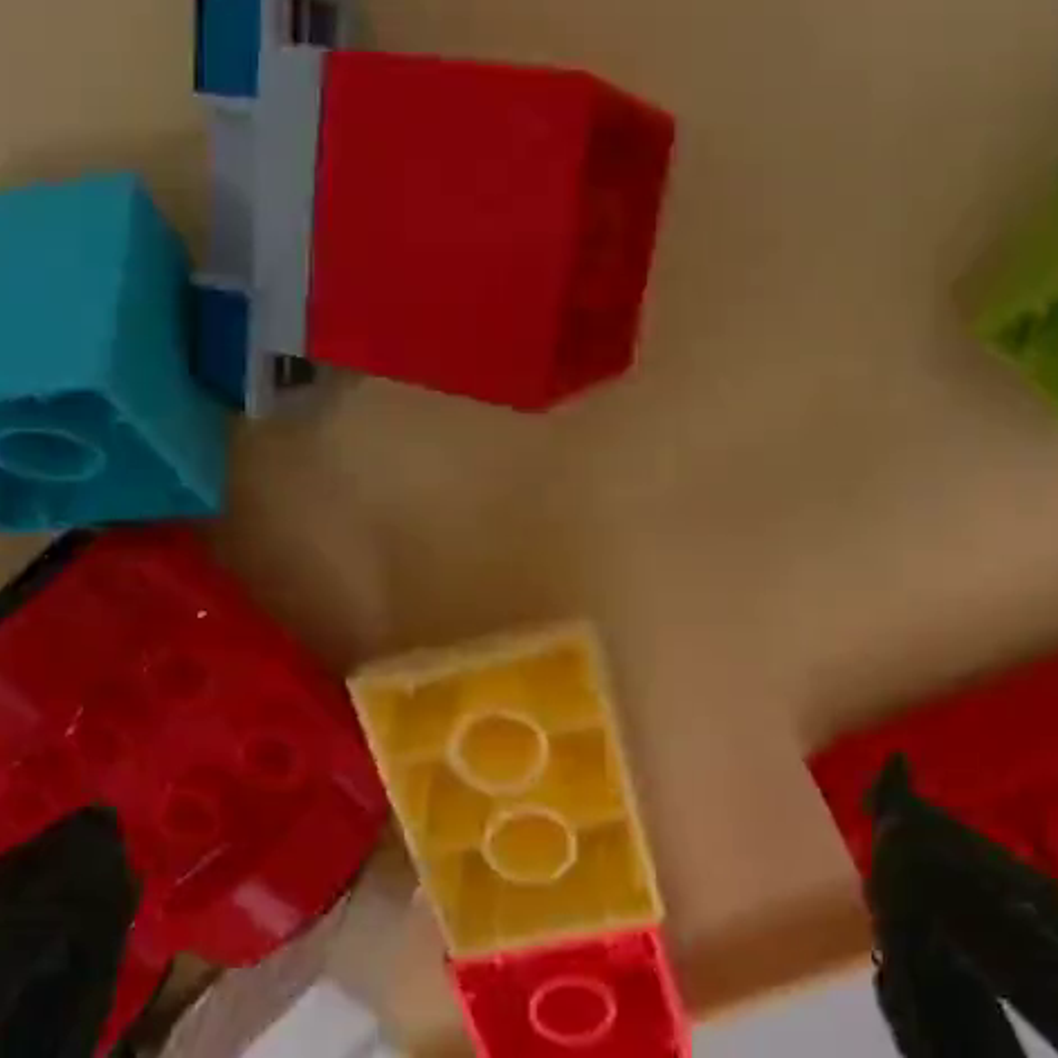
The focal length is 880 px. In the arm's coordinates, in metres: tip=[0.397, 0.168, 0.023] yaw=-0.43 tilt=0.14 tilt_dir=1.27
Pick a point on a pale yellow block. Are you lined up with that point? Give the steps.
Pale yellow block: pixel (493, 733)
Where the gripper would land: (502, 736)
Error right in the picture ~ -0.001 m
Error up in the picture ~ 0.000 m
Picture right, in the arm's axes = (cos(yaw), sin(yaw)) = (cos(-0.43), sin(-0.43)) = (0.909, -0.417)
Picture up, in the arm's axes = (-sin(yaw), cos(yaw)) = (0.417, 0.909)
Move = error right * picture right + error up * picture up = -0.001 * (0.909, -0.417) + 0.000 * (0.417, 0.909) = (-0.001, 0.000) m
New position = tip + move = (0.397, 0.168) + (-0.001, 0.000) = (0.396, 0.168) m
Distance to move = sqrt((-0.001)**2 + 0.000**2) = 0.001 m
Lined up (within 0.02 m)? 0.001 < 0.02, so yes
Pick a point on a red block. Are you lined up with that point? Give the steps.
Red block: pixel (488, 194)
Where the gripper would land: (502, 736)
Error right in the picture ~ -0.001 m
Error up in the picture ~ 0.067 m
Picture right, in the arm's axes = (cos(yaw), sin(yaw)) = (cos(-0.43), sin(-0.43)) = (0.909, -0.417)
Picture up, in the arm's axes = (-sin(yaw), cos(yaw)) = (0.417, 0.909)
Move = error right * picture right + error up * picture up = -0.001 * (0.909, -0.417) + 0.067 * (0.417, 0.909) = (0.027, 0.061) m
New position = tip + move = (0.397, 0.168) + (0.027, 0.061) = (0.424, 0.229) m
Distance to move = sqrt(0.027**2 + 0.061**2) = 0.067 m
Lined up (within 0.02 m)? 0.067 >= 0.02, so no
